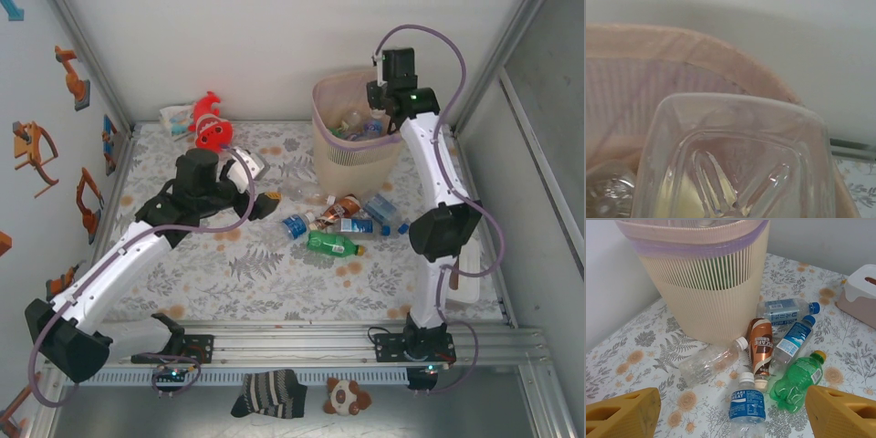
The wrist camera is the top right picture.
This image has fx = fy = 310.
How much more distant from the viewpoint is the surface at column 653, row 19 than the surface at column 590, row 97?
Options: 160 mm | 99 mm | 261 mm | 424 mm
160 mm
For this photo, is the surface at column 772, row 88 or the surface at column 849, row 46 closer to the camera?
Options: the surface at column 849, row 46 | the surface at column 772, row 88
the surface at column 772, row 88
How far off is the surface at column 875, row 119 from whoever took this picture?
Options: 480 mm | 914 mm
480 mm
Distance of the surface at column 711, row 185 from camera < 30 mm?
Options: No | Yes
No
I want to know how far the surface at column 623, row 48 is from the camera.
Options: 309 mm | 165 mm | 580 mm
165 mm
